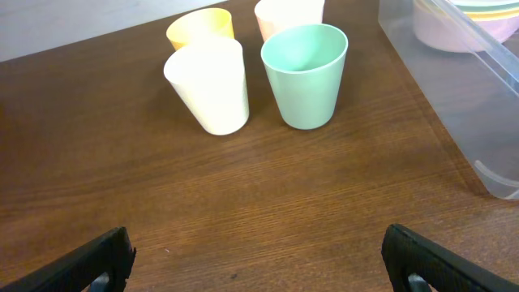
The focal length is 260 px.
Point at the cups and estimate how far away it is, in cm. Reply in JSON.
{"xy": [304, 75], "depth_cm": 21.2}
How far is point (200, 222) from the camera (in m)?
0.24
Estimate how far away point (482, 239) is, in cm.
18.8
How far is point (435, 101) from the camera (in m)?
0.26
